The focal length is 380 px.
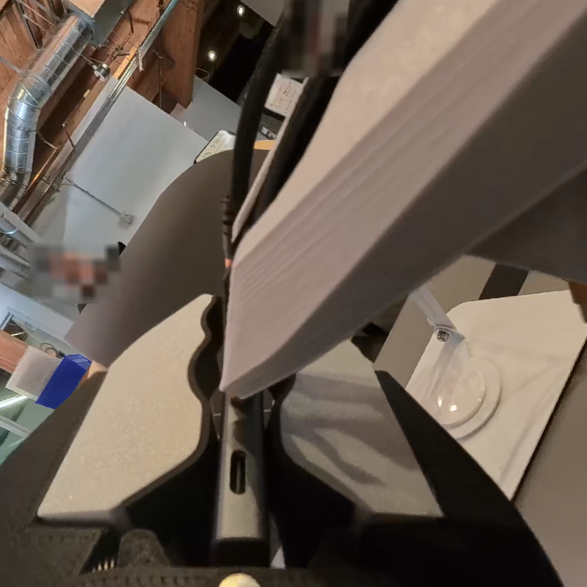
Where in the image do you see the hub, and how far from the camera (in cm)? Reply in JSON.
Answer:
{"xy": [238, 496], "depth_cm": 6.2}

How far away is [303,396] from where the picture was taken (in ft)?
0.277

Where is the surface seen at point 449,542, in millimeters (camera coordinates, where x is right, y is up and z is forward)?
(24, -39, 59)

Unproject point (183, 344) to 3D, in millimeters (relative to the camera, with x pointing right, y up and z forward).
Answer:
(-30, -14, 98)

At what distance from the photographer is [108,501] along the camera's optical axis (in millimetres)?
57

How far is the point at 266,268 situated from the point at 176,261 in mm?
373

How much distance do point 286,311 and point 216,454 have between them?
0.040 metres

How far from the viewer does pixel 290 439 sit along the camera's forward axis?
73mm

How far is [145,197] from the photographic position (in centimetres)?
445.3

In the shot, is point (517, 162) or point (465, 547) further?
point (465, 547)

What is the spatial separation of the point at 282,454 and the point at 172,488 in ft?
0.069

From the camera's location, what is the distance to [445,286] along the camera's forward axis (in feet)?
1.698

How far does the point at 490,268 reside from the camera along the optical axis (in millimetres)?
466

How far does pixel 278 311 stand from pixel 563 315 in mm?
362

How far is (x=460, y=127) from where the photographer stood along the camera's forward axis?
0.036 meters

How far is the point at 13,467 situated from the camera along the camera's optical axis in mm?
60
